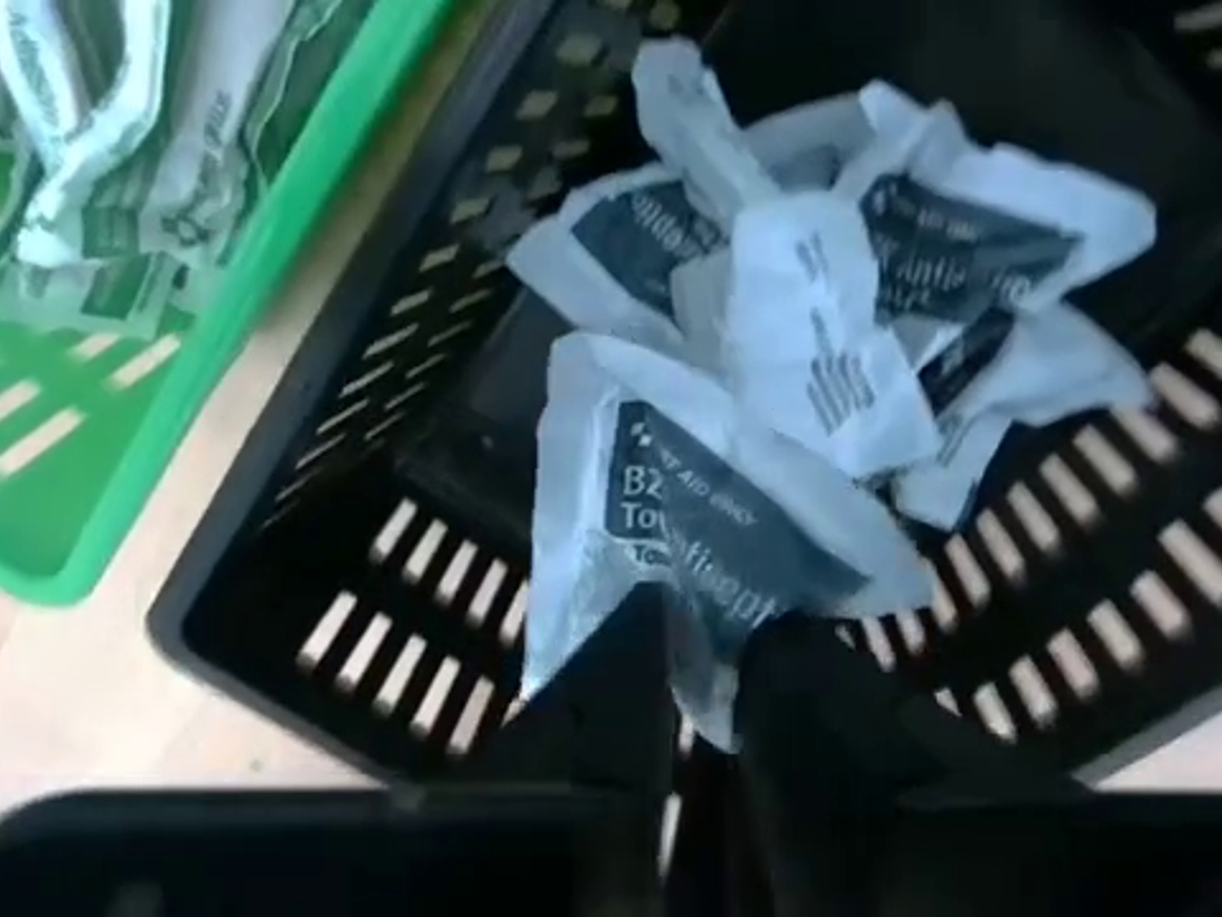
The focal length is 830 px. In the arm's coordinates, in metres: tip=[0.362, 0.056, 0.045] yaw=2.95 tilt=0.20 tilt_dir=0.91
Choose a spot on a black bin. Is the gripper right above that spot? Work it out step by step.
Black bin: at (1185, 543)
Going straight down, the gripper lands at: (697, 452)
Gap right in the image ≈ 0.065 m
Gap up in the image ≈ 0.007 m (measured parallel to the ground, though from here the point appears below the landing spot)
Image right, in the arm's axes = (cos(yaw), sin(yaw)) = (cos(2.95), sin(2.95)) = (-0.982, 0.190)
Image up, in the arm's axes = (-sin(yaw), cos(yaw)) = (-0.190, -0.982)
Move = gap right × image right + gap up × image up = 0.065 × (-0.982, 0.190) + 0.007 × (-0.190, -0.982) = (-0.065, 0.005) m
Target = tip + move = (0.362, 0.056) + (-0.065, 0.005) = (0.297, 0.061) m
Length of the move = √((-0.065)² + 0.005²) = 0.065 m
Lined up (within 0.02 m)? 0.065 ≥ 0.02, so no
